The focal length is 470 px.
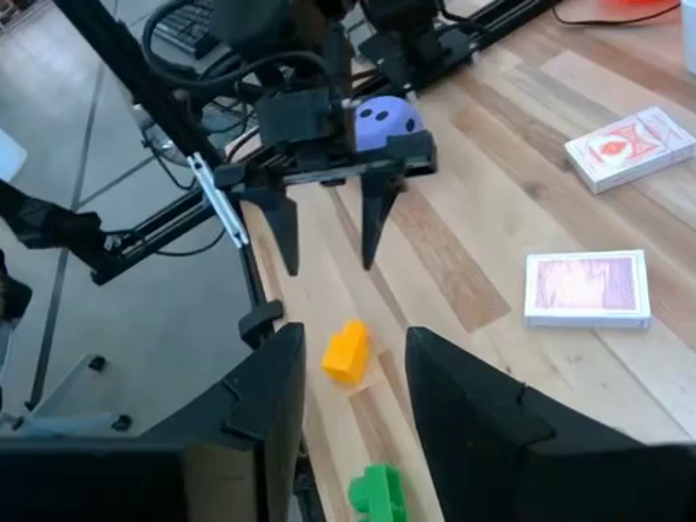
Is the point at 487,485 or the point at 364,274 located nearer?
the point at 487,485

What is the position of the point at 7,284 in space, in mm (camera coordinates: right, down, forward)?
(-1067, 75, 1391)

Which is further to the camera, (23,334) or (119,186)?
(119,186)

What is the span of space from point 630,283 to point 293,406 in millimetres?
399

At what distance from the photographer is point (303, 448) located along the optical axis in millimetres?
447

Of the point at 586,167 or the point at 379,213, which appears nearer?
the point at 379,213

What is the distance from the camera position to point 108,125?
3.658 metres

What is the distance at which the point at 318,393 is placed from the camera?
47.9cm

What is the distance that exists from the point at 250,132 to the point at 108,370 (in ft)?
5.092

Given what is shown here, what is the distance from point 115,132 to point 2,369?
2.628 m

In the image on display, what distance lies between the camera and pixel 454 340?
45.6 centimetres

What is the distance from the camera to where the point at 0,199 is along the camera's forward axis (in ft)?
2.085

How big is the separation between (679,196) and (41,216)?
0.775 meters

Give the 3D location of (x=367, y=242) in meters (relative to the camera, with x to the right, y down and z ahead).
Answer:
(0.015, -0.014, 0.373)

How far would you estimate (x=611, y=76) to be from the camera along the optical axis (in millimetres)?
580

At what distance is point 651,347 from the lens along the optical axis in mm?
386

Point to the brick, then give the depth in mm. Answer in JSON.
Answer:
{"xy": [345, 353], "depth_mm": 457}

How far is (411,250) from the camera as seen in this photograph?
54.2 centimetres
